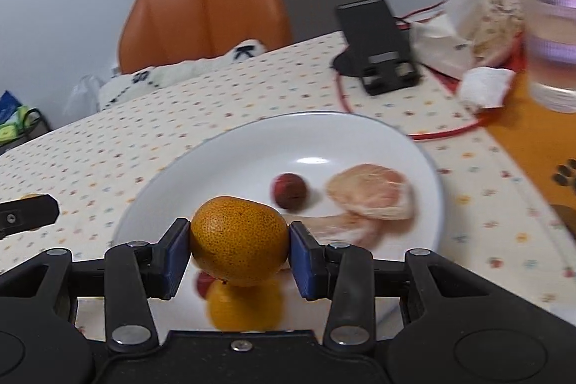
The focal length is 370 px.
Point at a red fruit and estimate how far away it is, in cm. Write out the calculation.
Position in the image: (290, 191)
Edges: (271, 188), (307, 195)
Size in pixels = sqrt((307 - 271)**2 + (195 - 188)**2) = 37 px
Actual size ~ 2.5 cm
Distance = focal length * actual size / size in pixels = 370 * 2.5 / 37 = 25.0 cm
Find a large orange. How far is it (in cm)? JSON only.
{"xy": [240, 240], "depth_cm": 12.5}
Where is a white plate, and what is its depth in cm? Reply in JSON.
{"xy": [315, 145], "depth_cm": 28.0}
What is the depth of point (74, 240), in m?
0.312
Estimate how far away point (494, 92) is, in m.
0.244
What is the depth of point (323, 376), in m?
0.047
